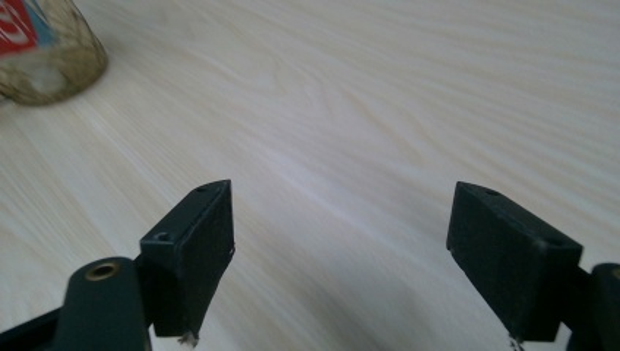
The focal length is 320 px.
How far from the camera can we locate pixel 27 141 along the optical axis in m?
0.20

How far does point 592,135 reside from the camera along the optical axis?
164 millimetres

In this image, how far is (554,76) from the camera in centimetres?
19.1

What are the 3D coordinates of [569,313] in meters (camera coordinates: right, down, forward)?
(0.054, 0.029, 0.065)

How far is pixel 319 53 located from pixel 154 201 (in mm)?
145

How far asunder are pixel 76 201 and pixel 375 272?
160 millimetres

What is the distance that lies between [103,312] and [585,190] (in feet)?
0.62

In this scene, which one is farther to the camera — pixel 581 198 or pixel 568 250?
pixel 581 198

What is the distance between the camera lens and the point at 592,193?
14.6 centimetres

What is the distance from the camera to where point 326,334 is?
0.404ft

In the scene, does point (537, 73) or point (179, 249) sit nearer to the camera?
point (179, 249)

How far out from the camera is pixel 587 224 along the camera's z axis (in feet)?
0.45

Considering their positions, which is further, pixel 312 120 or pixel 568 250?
pixel 312 120

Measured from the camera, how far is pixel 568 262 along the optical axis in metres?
0.06

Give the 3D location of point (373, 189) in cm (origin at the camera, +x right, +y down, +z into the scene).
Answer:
(3.2, 0.7, 15.8)

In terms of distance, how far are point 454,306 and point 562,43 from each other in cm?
19.5

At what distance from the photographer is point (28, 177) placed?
0.18 meters

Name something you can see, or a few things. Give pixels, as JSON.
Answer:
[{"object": "glass", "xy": [47, 56]}]
